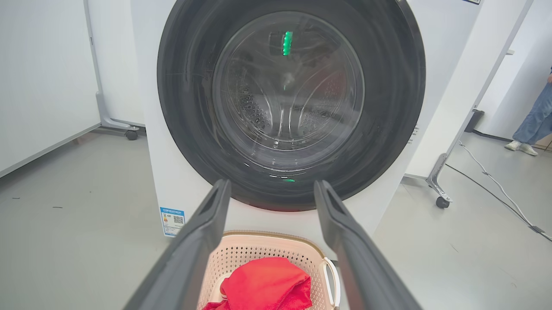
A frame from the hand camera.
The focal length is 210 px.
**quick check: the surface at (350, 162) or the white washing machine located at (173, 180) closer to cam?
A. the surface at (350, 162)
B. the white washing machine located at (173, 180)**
A

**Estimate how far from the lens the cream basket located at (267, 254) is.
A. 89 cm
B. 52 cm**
B

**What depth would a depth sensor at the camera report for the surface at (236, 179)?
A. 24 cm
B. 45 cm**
B

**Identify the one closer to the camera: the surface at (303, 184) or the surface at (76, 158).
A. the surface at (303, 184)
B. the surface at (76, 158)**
A

